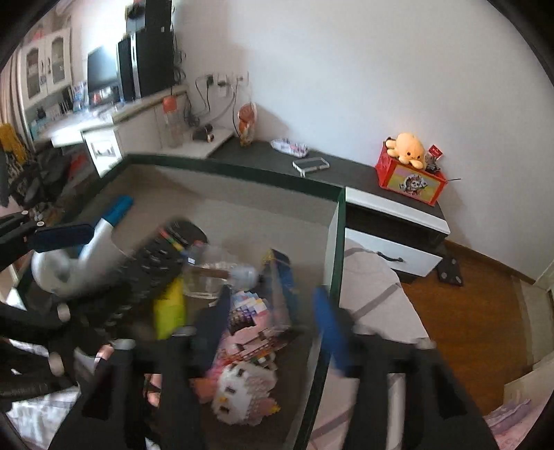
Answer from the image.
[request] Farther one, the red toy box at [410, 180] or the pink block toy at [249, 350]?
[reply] the red toy box
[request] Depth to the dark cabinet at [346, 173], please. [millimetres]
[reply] 911 millimetres
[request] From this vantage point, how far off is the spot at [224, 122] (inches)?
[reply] 40.2 inches
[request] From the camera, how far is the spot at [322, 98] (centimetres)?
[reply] 82.6 centimetres
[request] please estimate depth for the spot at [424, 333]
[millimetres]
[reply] 145 millimetres
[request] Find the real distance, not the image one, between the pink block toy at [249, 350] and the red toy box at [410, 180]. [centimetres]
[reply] 97.4 centimetres
